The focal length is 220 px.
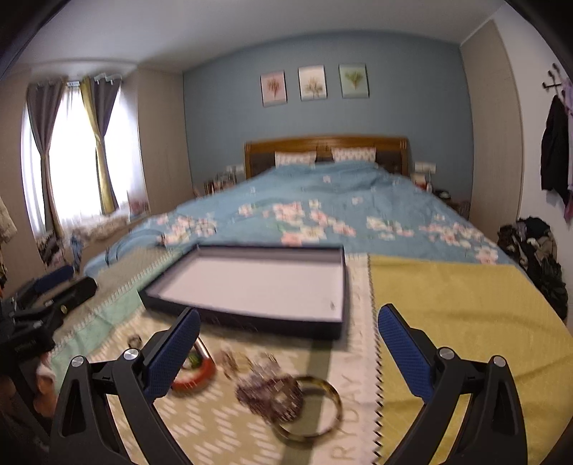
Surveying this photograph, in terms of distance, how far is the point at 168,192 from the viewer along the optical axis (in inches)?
96.14

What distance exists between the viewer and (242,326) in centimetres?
24.4

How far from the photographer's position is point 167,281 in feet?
1.135

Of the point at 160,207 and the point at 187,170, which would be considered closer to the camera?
the point at 160,207

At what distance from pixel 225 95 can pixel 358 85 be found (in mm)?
1598

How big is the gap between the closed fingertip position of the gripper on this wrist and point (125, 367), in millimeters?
97

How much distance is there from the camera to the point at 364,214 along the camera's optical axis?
0.947 meters

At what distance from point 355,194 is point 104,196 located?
2.567 metres

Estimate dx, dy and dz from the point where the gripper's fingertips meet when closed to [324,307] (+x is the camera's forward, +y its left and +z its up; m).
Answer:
(0.151, -0.047, -0.042)

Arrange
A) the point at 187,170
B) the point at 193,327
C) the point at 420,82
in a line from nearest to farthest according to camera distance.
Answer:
the point at 193,327
the point at 420,82
the point at 187,170

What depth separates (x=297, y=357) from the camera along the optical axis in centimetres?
21.0

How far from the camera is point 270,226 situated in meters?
0.700

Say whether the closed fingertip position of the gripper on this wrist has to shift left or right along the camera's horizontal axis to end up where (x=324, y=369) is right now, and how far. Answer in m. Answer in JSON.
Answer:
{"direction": "right", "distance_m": 0.035}

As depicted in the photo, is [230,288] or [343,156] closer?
[230,288]

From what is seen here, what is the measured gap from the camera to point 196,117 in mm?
2411

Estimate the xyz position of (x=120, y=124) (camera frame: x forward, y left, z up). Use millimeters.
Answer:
(1798, 2056, 1519)

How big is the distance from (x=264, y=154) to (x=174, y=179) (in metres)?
1.237

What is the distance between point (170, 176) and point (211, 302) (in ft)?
8.948

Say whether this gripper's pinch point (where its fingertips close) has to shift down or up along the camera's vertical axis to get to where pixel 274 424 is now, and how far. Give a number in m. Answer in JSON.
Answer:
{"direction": "down", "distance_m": 0.108}

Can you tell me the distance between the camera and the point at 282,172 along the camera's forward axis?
1994mm

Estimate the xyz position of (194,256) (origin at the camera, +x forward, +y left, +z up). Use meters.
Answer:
(0.428, 0.194, -0.018)

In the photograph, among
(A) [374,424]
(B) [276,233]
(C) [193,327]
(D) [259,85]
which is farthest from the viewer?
(D) [259,85]

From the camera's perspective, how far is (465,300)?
23.7 centimetres

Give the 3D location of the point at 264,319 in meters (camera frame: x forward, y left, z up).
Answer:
(0.230, 0.026, -0.078)

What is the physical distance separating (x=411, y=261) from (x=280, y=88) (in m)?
2.482

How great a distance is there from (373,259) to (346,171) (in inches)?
64.28

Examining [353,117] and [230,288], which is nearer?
[230,288]
